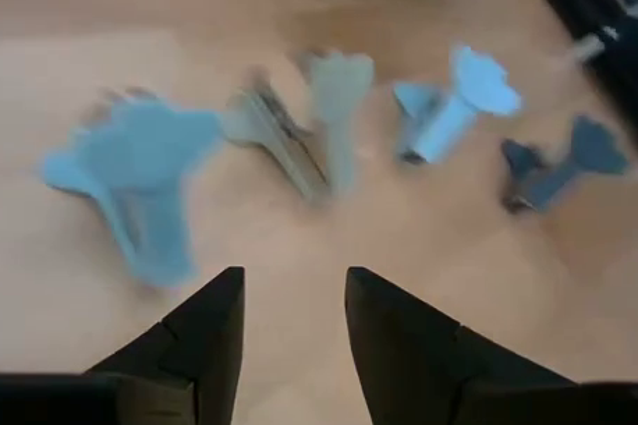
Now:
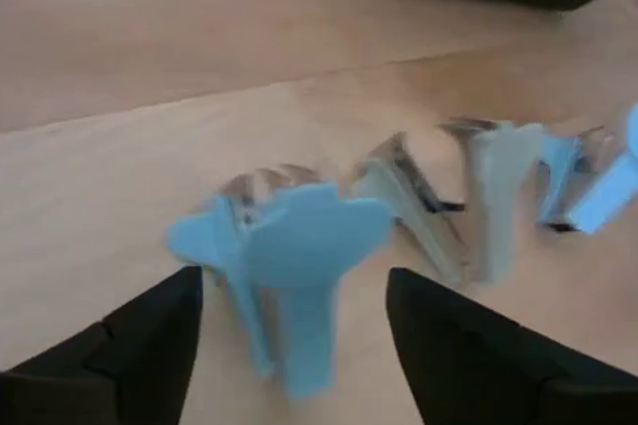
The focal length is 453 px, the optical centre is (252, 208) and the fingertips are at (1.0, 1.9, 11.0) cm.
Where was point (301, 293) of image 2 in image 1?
[152, 194]
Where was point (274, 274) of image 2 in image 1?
[114, 175]
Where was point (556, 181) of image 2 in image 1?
[411, 121]
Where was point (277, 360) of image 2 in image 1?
[138, 251]
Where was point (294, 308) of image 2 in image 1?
[147, 207]
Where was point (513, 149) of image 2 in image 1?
[342, 74]
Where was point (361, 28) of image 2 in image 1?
out of view
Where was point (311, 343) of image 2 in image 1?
[162, 233]
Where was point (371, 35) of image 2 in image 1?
out of view
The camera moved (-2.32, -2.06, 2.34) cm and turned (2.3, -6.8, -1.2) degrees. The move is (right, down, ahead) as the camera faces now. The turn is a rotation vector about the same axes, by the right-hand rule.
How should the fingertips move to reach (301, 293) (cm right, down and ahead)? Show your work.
Same point in image 1: (152, 194)
Lens distortion: small
With the camera's turn undone = (152, 194) rotated by (-2.3, 6.8, 1.2) degrees = (207, 211)
Shift in x = 207 - 301 = -94 px
Pixels from centre = 207 - 252 = -45 px
Depth = (focal length * move right - pixels from centre * move ahead) / shift = (453 * (-2.32) - (-45) * 2.34) / (-94) = (-1050.96 - (-105.3)) / (-94) = -945.66 / (-94) = 10.1 cm
Right of the camera = (x - centre x) * depth / focal length = (301 - 252) * 10.1 / 453 = 1.1 cm
Down from the camera = (y - centre y) * depth / focal length = (293 - 208) * 10.1 / 453 = 1.9 cm
Offset = (right, down, depth) - fingertips = (1.1, 1.9, 10.1) - (1.0, 1.9, 11.0) = (0.1, 0.0, -0.9) cm
If I closed now, would that point be between the fingertips? yes
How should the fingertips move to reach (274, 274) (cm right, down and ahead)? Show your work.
Same point in image 1: (114, 175)
Lens distortion: small
With the camera's turn undone = (114, 175) rotated by (-2.3, 6.8, 1.2) degrees = (172, 192)
Shift in x = 172 - 274 = -102 px
Pixels from centre = 172 - 252 = -80 px
Depth = (focal length * move right - pixels from centre * move ahead) / shift = (453 * (-2.32) - (-80) * 2.34) / (-102) = (-1050.96 - (-187.2)) / (-102) = -863.76 / (-102) = 8.5 cm
Right of the camera = (x - centre x) * depth / focal length = (274 - 252) * 8.5 / 453 = 0.4 cm
Down from the camera = (y - centre y) * depth / focal length = (274 - 208) * 8.5 / 453 = 1.2 cm
Offset = (right, down, depth) - fingertips = (0.4, 1.2, 8.5) - (1.0, 1.9, 11.0) = (-0.6, -0.7, -2.5) cm
If I closed now, would that point be between the fingertips? maybe
